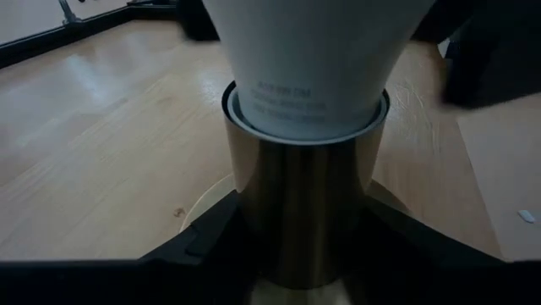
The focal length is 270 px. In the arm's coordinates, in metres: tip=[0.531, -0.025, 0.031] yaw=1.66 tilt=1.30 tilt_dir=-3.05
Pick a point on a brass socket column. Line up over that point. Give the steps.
Brass socket column: pixel (308, 211)
Where the gripper would land: (295, 245)
Error right in the picture ~ -0.001 m
Error up in the picture ~ -0.031 m (measured in the arm's xy plane; from this camera angle, the point appears above the landing spot)
Picture right, in the arm's axes = (cos(yaw), sin(yaw)) = (cos(1.66), sin(1.66)) = (-0.089, 0.996)
Picture up, in the arm's axes = (-sin(yaw), cos(yaw)) = (-0.996, -0.089)
Move = error right * picture right + error up * picture up = -0.001 * (-0.089, 0.996) + (-0.031) * (-0.996, -0.089) = (0.031, 0.002) m
Target = tip + move = (0.531, -0.025) + (0.031, 0.002) = (0.562, -0.023) m
Length of the move = sqrt(0.031**2 + 0.002**2) = 0.031 m
Lined up to begin with (within 0.02 m)? 0.031 >= 0.02, so no
